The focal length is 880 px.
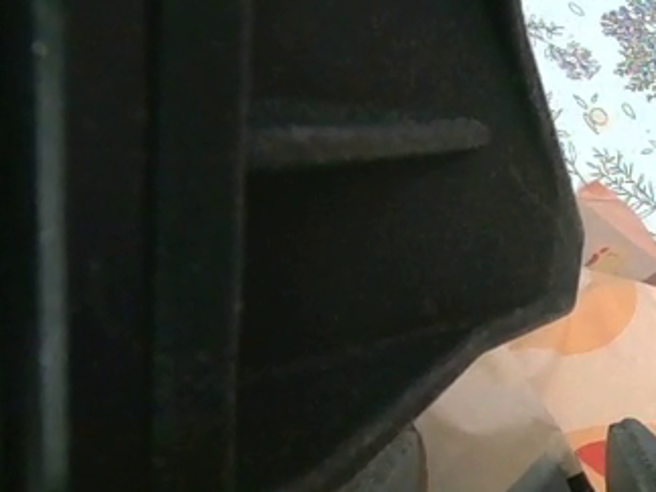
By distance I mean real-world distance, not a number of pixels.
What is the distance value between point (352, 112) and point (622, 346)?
13.3 centimetres

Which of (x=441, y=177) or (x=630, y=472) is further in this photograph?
(x=630, y=472)

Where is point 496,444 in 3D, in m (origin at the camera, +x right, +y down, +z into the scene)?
(0.028, 0.033, 0.144)

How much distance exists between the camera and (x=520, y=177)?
0.10 m

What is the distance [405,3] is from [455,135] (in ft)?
0.04

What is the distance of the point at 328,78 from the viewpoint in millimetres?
72

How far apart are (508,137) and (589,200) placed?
0.25 meters

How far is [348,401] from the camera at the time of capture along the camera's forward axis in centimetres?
7.7

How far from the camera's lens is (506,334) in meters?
0.10

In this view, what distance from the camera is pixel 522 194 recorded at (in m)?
0.10

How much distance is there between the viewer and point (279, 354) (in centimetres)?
7.3

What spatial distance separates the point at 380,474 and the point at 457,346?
0.03 meters

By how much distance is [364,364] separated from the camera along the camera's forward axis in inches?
3.16

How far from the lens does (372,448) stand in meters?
0.08

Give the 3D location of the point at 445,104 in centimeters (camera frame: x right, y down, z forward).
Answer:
(1.1, -1.3, 8.4)

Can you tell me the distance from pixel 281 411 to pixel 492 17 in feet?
0.14

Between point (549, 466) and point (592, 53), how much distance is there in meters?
0.26

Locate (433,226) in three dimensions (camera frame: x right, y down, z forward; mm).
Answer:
(10, -2, 85)

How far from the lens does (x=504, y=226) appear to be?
0.311ft
